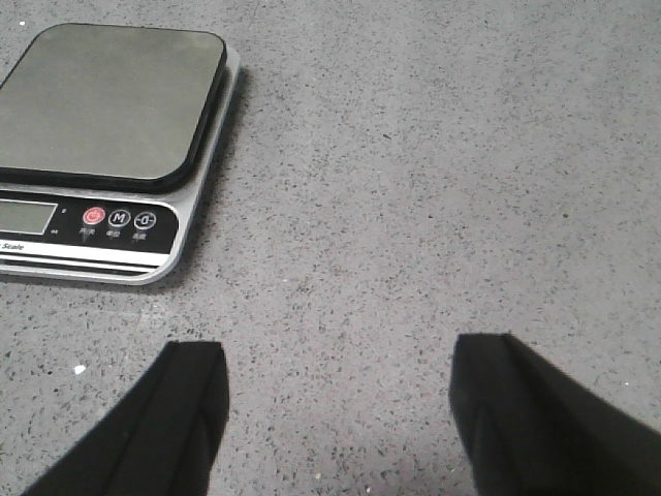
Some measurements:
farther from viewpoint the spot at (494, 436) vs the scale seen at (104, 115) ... The scale seen at (104, 115)
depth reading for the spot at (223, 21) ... 44.2cm
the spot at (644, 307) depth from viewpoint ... 28.5cm
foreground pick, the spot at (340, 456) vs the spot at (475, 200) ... The spot at (340, 456)
